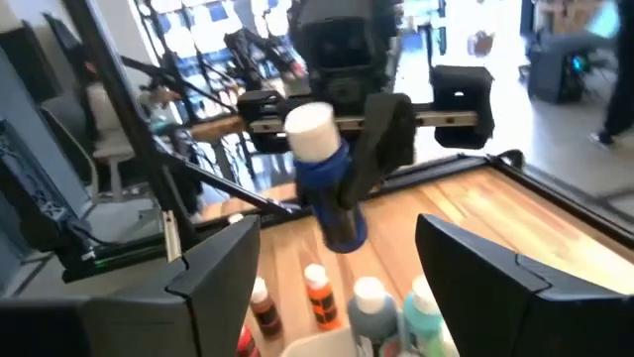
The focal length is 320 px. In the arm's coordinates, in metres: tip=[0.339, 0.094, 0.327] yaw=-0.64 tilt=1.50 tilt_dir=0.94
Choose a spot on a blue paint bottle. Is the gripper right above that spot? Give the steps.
Blue paint bottle: at (318, 145)
Spot straight below the gripper: below the picture
Gap right in the picture: about -0.006 m
Gap up in the picture: about 0.064 m
Picture right, in the arm's axes = (cos(yaw), sin(yaw)) = (cos(-0.64), sin(-0.64)) = (0.802, -0.597)
Picture up, in the arm's axes = (-sin(yaw), cos(yaw)) = (0.597, 0.802)
Move = gap right * picture right + gap up * picture up = -0.006 * (0.802, -0.597) + 0.064 * (0.597, 0.802) = (0.033, 0.055) m
Goal = tip + move = (0.339, 0.094) + (0.033, 0.055) = (0.372, 0.149) m
Distance to move = sqrt(0.033^2 + 0.055^2) = 0.064 m
Lined up (within 0.02 m)? 0.064 >= 0.02, so no
